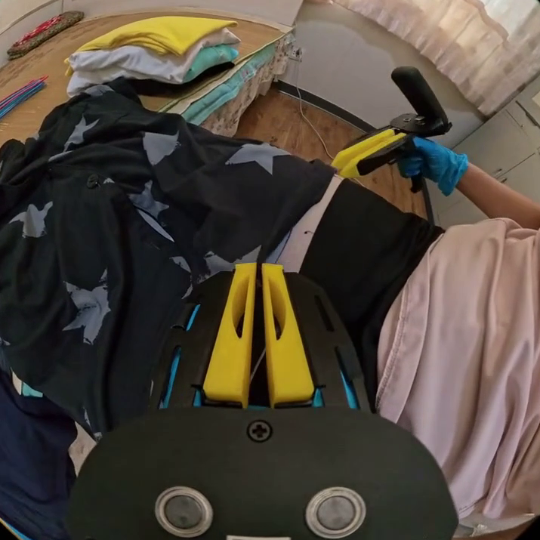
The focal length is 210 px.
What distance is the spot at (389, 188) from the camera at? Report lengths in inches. Somewhere near 50.9 in.
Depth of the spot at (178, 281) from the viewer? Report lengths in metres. About 0.202 m.
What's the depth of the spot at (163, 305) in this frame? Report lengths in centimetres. It's roughly 19.0 cm from the lens.
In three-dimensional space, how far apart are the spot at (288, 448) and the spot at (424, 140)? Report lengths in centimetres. That's roughly 30.8 cm.
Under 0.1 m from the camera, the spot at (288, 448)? yep
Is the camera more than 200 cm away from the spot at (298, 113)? nope
